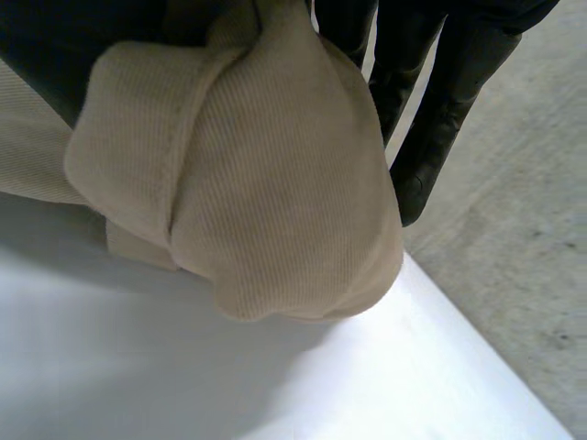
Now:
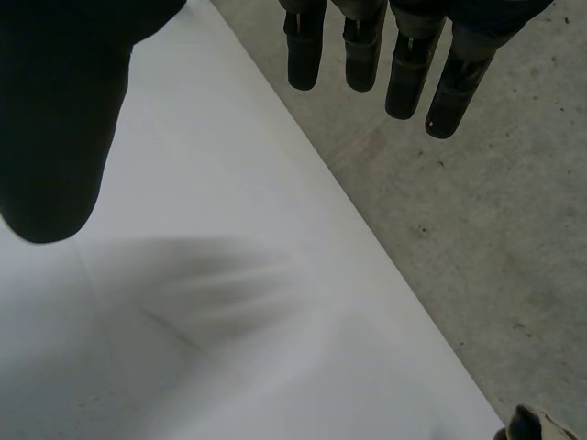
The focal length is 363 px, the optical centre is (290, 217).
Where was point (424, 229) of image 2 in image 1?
[563, 336]
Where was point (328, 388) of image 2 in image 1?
out of view
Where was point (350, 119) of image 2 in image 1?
[434, 198]
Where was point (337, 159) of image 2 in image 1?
[422, 246]
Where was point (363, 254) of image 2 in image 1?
[496, 382]
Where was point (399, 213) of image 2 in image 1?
[520, 313]
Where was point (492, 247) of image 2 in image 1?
out of view
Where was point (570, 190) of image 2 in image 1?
out of view
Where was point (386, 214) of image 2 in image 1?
[501, 315]
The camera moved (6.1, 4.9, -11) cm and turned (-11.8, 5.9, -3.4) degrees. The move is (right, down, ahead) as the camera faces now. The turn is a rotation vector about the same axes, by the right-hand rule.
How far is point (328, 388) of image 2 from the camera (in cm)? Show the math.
Match in image 1: out of view, so can't triangulate
Estimated depth ~ 28.1 cm
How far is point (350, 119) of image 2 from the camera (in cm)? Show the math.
Match in image 1: (434, 198)
Lens distortion: small
Corrected for the turn = (434, 198) rotated by (11.8, -5.9, 3.4) degrees = (399, 131)
Parallax in x = 399 - 350 = 49 px
Pixels from centre = 399 - 290 = 109 px
Depth = (focal length * move right - pixels from centre * move ahead) / parallax = (363 * 6.1 - 109 * (-11)) / 49 = (2214.3 - (-1199)) / 49 = 3413.3 / 49 = 69.7 cm
